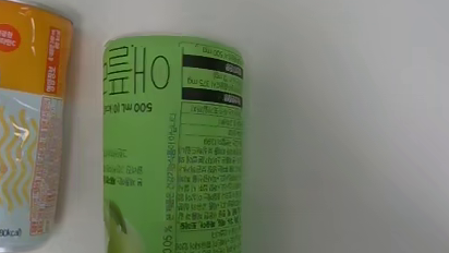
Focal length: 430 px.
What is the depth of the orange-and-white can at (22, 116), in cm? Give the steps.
True span ≈ 12.8 cm
Edges: (22, 1), (22, 249)
Apparent span = 249 − 1 = 248 px
Depth = focal length × true span ÷ apparent span = 430 × 12.8 ÷ 248 = 22.2 cm
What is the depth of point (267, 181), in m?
0.22
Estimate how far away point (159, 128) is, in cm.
16.9
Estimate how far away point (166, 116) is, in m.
0.17
